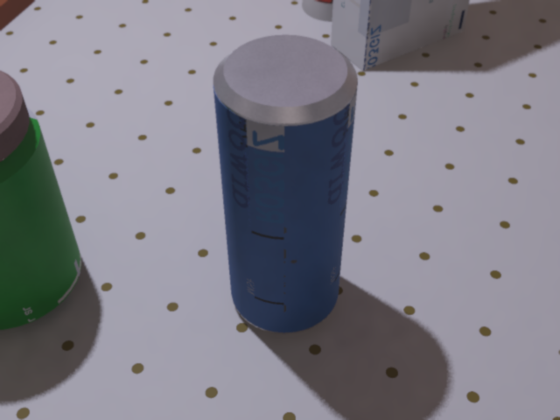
**What distance separates the can at (284, 176) from the camera? Give it in cm. Format: JSON**
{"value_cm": 25.8}

**Could you estimate how far the point at (385, 8) is from the camera? Give it in cm. Format: JSON**
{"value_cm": 45.7}

**What's the range from the camera to the point at (401, 23)? Give it in cm. Format: JSON**
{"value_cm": 47.5}

**The point at (160, 12) and the point at (210, 180): which is further from the camera? Format: JSON**
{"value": "point at (160, 12)"}

